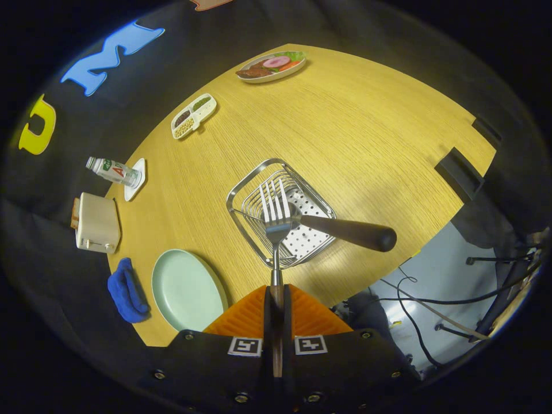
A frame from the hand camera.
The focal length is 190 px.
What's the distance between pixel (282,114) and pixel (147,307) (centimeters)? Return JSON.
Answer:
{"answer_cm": 61.6}
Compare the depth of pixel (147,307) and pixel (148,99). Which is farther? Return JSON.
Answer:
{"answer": "pixel (148,99)"}
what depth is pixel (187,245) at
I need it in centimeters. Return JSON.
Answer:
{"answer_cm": 32.1}
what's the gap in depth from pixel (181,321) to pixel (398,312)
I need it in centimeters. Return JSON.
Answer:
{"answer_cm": 37.6}
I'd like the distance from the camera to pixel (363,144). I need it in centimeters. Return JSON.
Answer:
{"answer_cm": 24.8}
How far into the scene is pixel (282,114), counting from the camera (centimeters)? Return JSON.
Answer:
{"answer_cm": 32.9}
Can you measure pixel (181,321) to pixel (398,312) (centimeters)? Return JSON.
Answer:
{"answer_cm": 97.6}
